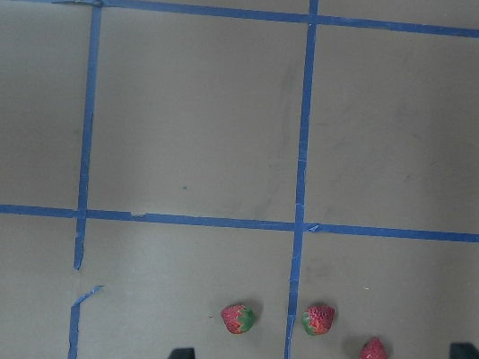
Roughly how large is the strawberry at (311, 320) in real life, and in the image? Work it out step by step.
Physical size ≈ 3.3 cm
Opposite edges: (301, 320), (332, 320)
Size in the image = 332 − 301 = 31 px
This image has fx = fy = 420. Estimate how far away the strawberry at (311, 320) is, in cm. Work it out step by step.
Distance from the camera = focal length × physical size ÷ size in the image = 420 × 3.3 ÷ 31 = 44.7 cm
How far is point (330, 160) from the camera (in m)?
0.478
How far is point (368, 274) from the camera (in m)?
0.482
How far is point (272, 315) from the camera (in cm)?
47.7
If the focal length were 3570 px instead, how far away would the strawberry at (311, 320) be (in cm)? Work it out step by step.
Distance from the camera = focal length × physical size ÷ size in the image = 3570 × 3.3 ÷ 31 = 380.0 cm
